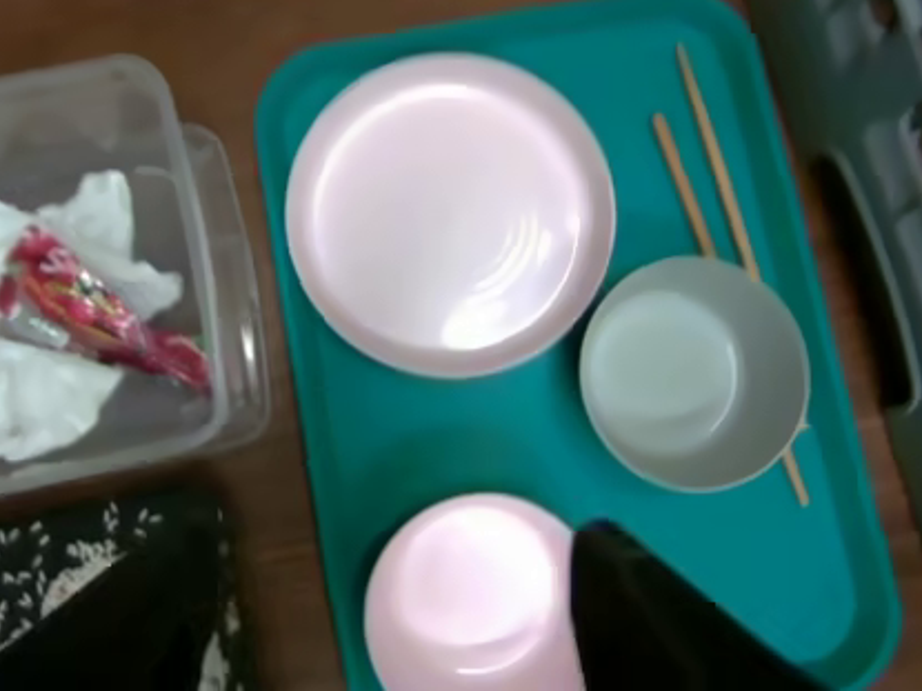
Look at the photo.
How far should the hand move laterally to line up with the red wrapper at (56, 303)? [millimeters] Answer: Relative to the jaws, the side-to-side position of the red wrapper at (56, 303) is 175 mm left.
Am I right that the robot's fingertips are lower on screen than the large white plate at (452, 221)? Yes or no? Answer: Yes.
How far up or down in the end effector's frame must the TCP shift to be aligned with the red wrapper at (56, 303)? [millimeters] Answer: The up/down offset of the red wrapper at (56, 303) from the tool axis, in the tool frame, is 96 mm down.
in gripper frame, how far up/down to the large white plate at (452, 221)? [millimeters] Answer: For the arm to point straight at the large white plate at (452, 221), its up/down shift in the end effector's frame is 78 mm down.
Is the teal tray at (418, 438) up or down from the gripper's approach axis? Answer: In the gripper's frame, the vertical direction toward the teal tray at (418, 438) is down.
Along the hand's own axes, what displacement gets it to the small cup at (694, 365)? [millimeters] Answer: In the gripper frame, the offset from the fingertips to the small cup at (694, 365) is 170 mm right, 148 mm down and 284 mm forward.
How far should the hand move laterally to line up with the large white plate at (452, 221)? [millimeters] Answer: Relative to the jaws, the side-to-side position of the large white plate at (452, 221) is 32 mm right.
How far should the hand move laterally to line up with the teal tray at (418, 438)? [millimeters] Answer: Relative to the jaws, the side-to-side position of the teal tray at (418, 438) is 12 mm right.
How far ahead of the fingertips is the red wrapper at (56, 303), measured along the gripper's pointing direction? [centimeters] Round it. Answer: Ignoring sideways offset, the red wrapper at (56, 303) is ahead of the fingertips along the tool axis by 26 cm.
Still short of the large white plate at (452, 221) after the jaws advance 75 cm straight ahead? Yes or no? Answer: no
